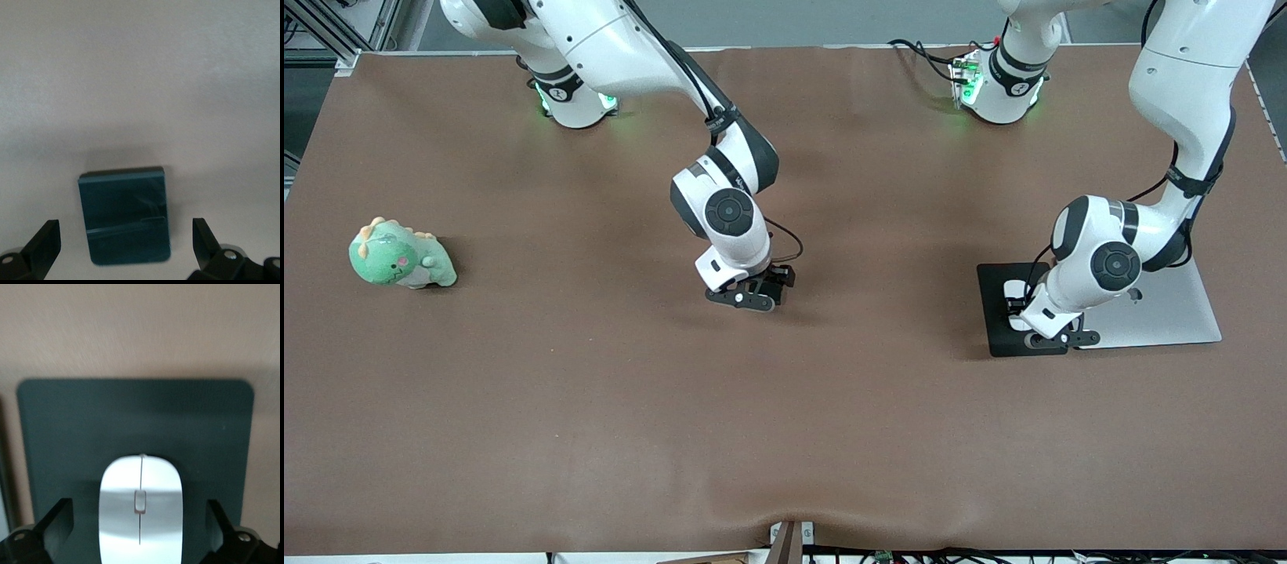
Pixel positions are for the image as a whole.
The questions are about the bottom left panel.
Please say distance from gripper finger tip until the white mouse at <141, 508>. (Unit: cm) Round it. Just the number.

1

